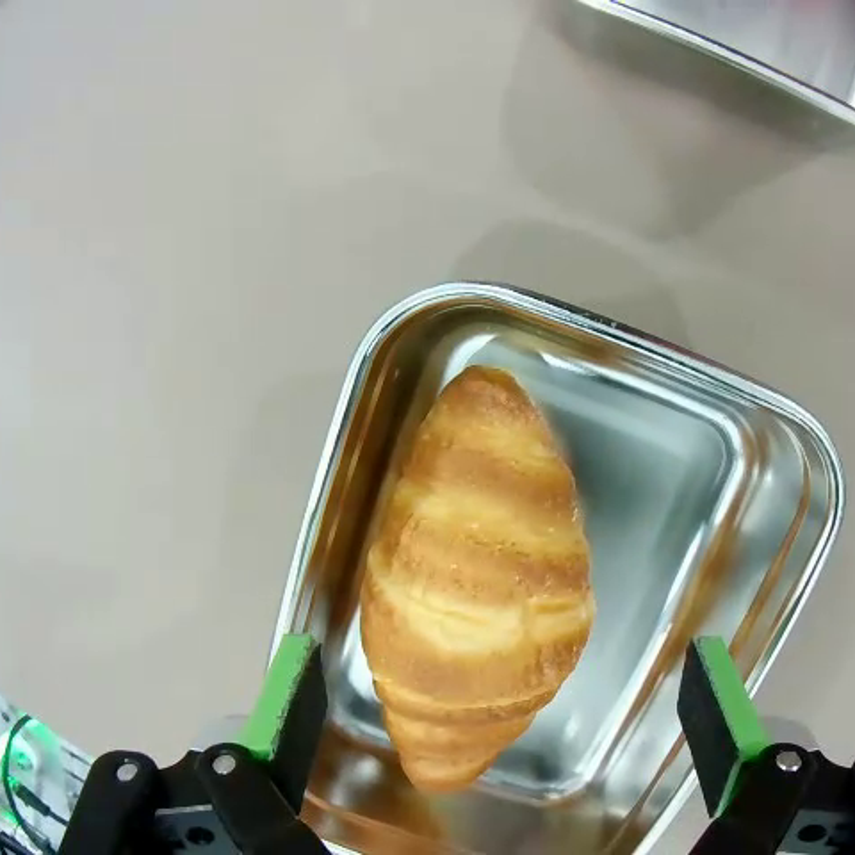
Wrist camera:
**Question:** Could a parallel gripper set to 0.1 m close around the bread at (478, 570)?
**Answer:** Yes

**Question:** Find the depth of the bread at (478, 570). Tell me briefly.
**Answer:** About 0.169 m.

